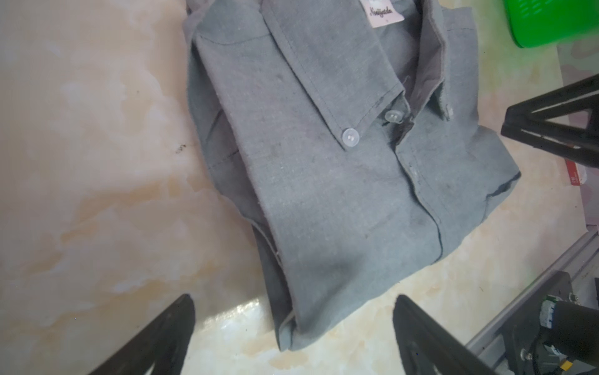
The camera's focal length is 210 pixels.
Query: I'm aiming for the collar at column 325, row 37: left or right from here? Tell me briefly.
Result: Right, I think.
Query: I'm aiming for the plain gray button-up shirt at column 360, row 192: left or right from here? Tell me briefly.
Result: Right, I think.
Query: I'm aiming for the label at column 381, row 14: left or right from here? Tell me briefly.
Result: Right, I think.
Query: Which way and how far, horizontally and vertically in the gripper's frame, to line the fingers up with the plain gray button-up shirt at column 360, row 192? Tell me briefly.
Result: Go 4.6 cm to the right and 2.5 cm up.
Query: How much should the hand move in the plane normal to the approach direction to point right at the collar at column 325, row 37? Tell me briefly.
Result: Shift 2.4 cm to the right and 10.8 cm up.
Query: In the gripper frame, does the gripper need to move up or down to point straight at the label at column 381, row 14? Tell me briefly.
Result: Go up.
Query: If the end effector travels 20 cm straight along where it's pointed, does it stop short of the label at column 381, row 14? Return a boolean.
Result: False
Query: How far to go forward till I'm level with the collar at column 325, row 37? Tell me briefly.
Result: I'd say 9.9 cm.
